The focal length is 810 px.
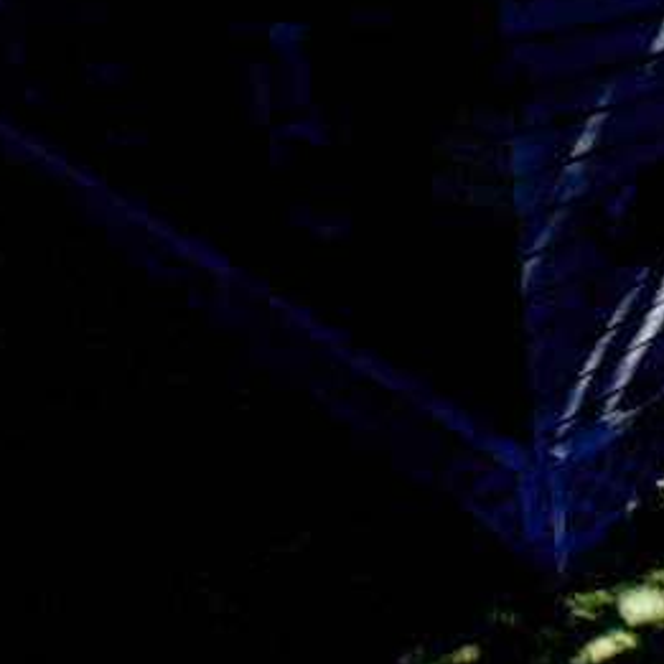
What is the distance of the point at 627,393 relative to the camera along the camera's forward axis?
5.19m

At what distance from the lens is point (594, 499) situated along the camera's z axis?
6049mm

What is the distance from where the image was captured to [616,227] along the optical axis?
4653 millimetres

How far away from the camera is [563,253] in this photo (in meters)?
4.50

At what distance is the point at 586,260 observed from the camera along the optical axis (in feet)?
15.1

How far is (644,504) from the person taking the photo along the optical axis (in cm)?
579

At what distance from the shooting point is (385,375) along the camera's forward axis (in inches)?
244

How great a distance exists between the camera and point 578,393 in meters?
4.95

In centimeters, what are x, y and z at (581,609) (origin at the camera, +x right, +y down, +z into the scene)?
(165, 181, 516)

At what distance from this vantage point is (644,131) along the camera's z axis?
452cm

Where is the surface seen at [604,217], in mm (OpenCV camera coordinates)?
(1621, -683, 4572)
